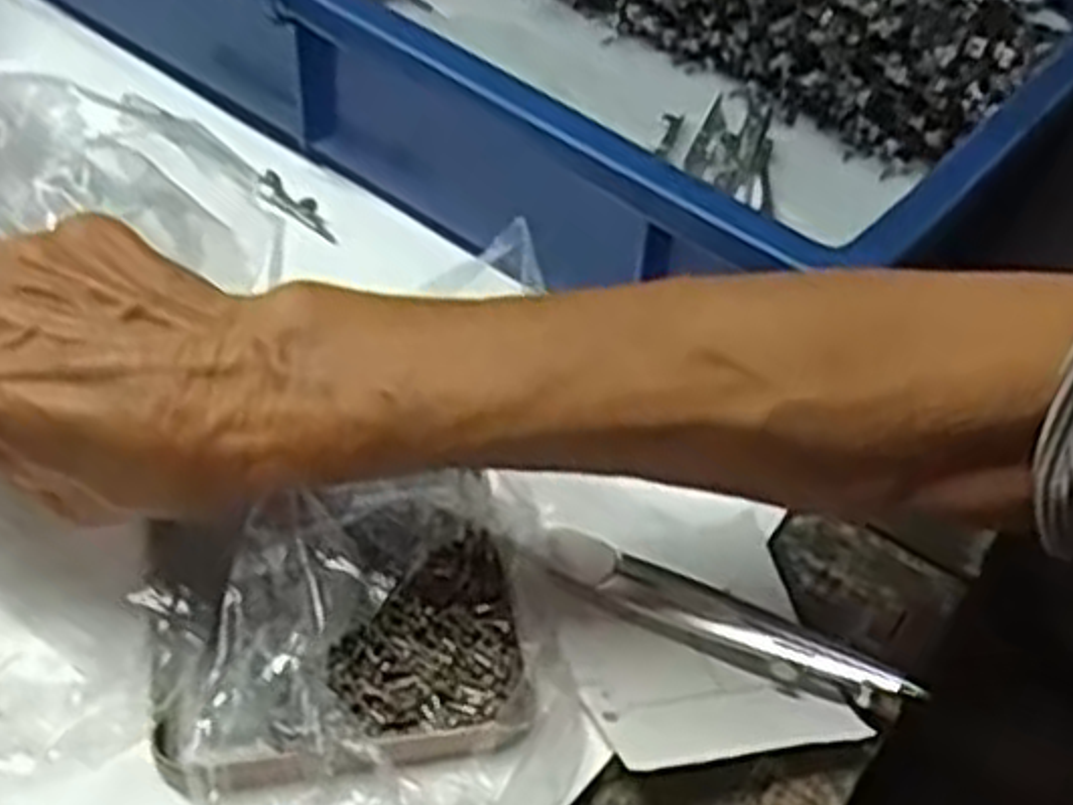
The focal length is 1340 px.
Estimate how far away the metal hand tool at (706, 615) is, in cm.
36.9
